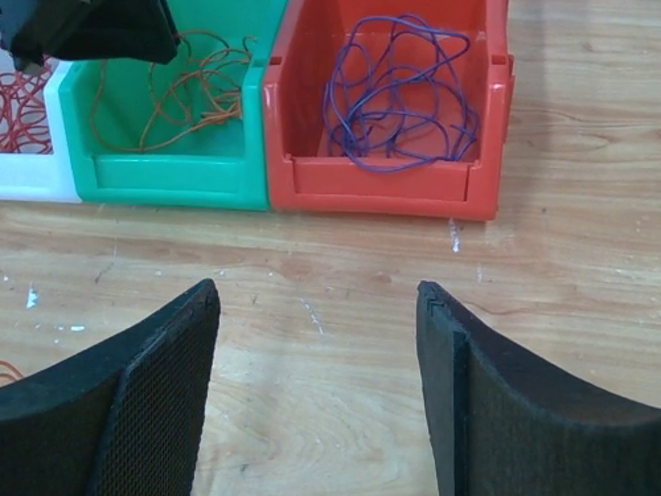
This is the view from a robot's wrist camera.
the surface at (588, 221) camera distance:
0.301 meters
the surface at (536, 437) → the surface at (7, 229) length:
0.398 meters
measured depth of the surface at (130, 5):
0.261 meters
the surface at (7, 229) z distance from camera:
0.379 meters
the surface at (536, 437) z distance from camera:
0.061 meters
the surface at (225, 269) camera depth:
0.330 meters
